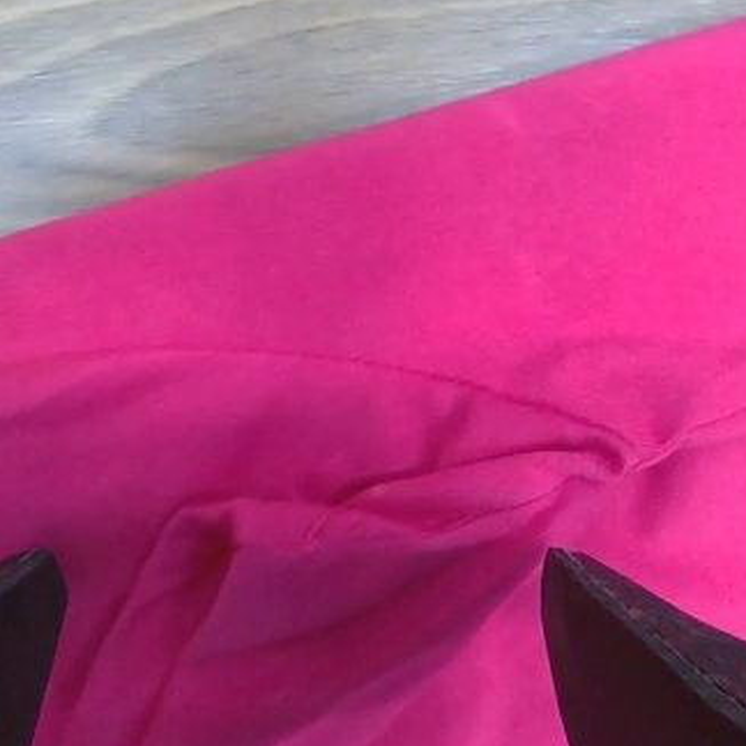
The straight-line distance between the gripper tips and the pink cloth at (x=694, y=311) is 8.4 centimeters.
